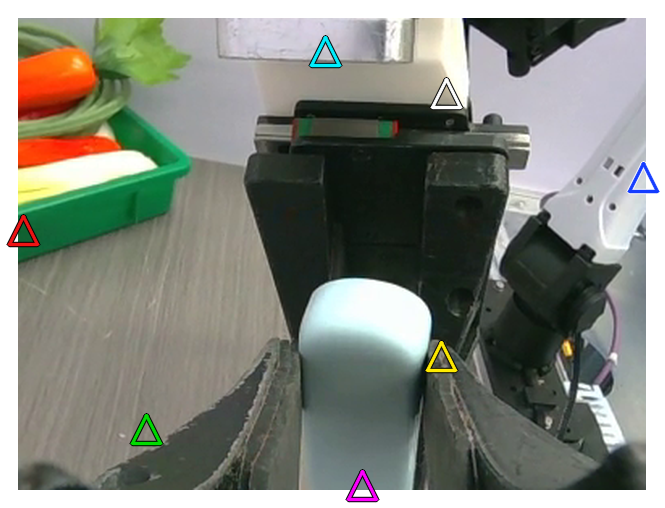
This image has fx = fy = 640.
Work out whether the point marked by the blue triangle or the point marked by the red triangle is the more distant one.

The point marked by the red triangle

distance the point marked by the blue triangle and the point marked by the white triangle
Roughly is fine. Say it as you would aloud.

Thirteen inches

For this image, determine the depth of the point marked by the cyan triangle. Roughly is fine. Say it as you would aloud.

Five inches

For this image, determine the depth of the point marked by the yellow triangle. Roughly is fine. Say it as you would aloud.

Five inches

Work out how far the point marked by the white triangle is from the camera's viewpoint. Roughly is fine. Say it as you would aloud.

Seven inches

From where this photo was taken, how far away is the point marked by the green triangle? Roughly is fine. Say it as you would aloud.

Eighteen inches

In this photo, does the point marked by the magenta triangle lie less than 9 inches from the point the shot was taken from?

Yes

